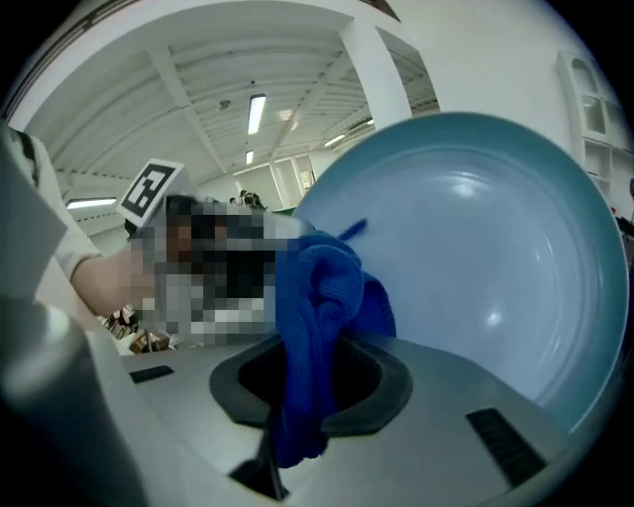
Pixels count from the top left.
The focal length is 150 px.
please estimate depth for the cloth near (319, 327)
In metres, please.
0.081 metres
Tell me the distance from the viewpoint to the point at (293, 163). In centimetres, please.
475.7 centimetres
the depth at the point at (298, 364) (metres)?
0.072 metres
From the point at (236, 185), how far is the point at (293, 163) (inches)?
88.0 inches
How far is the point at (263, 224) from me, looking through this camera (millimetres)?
121 millimetres
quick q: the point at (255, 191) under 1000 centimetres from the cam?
Yes
